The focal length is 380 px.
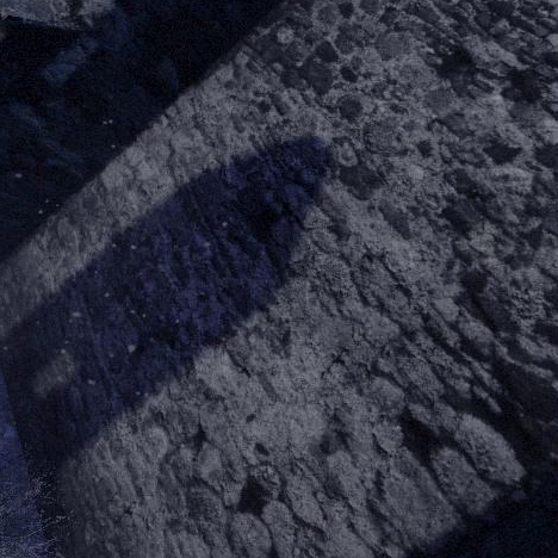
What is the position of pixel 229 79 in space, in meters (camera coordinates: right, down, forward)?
(-0.42, -1.68, 3.15)

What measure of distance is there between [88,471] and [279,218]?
2316mm

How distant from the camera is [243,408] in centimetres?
248

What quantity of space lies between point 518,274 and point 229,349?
1779 millimetres

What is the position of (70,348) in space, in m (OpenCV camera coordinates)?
(-1.73, 0.57, 3.11)

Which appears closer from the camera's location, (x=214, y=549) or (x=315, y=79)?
(x=214, y=549)

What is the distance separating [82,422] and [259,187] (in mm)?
2242

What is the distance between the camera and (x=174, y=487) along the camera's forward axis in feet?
8.31

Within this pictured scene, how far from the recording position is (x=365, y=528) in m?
2.10

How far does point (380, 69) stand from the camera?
267cm

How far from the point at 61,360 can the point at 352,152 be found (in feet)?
9.27

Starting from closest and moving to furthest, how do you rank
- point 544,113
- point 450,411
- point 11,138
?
1. point 450,411
2. point 544,113
3. point 11,138

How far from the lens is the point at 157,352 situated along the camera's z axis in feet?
9.21

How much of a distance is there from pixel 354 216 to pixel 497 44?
4.56ft

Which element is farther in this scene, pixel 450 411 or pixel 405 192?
pixel 405 192

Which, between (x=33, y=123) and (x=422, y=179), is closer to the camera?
(x=422, y=179)

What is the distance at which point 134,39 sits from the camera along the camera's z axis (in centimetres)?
276

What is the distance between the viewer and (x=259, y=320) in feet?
8.47

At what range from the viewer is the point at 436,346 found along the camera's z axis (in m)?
2.17

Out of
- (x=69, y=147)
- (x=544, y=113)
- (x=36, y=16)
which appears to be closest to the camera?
(x=544, y=113)

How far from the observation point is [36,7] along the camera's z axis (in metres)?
2.47

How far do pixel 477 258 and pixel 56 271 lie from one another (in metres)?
3.35

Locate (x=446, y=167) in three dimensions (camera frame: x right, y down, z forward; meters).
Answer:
(1.03, -0.69, 2.36)
